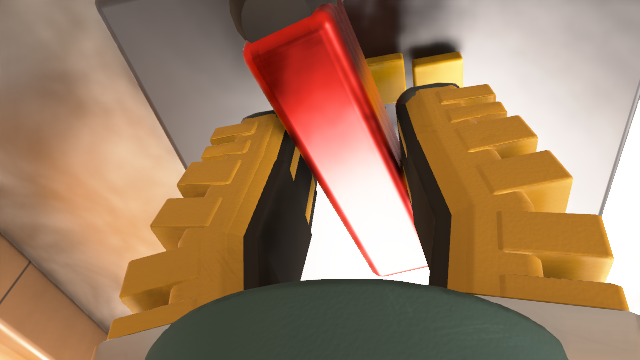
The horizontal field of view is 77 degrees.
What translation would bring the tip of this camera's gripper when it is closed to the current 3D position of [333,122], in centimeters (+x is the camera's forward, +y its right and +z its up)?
(-1.5, -0.6, 1.0)

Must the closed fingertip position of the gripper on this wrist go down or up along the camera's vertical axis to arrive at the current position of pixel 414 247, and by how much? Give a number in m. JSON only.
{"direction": "down", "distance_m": 0.027}

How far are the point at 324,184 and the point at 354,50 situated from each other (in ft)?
0.125

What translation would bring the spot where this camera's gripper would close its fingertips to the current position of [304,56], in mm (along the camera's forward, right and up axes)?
(-26, -13, 24)

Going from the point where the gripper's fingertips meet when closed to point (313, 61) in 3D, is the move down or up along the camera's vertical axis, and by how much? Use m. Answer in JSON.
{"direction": "up", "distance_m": 0.023}

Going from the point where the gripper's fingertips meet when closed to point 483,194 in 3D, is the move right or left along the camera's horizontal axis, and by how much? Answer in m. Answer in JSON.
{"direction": "right", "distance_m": 0.021}

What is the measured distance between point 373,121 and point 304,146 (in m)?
0.020

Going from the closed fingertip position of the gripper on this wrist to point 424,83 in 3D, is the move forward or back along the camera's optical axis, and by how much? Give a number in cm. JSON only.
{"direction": "forward", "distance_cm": 1.9}

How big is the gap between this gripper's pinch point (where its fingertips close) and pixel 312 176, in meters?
0.017

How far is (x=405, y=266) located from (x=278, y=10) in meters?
0.093

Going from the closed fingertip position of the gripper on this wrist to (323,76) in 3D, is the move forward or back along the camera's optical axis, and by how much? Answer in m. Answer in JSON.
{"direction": "back", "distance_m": 0.023}

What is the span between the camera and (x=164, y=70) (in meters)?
0.145

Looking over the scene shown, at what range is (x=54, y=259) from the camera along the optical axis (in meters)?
0.245

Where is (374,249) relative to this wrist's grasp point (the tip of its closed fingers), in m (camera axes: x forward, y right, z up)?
(0.017, 0.008, -0.028)

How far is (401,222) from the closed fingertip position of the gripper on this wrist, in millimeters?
25

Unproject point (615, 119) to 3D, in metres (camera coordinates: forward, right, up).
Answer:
(0.149, 0.109, 0.022)

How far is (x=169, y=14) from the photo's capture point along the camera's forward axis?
0.132 m

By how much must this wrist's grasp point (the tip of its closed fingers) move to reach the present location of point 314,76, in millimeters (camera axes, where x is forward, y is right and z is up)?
(-23, -11, 20)

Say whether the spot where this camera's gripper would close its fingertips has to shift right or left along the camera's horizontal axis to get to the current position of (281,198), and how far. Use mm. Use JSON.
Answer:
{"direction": "left", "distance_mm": 19}

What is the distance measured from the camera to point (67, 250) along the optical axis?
23.8 cm
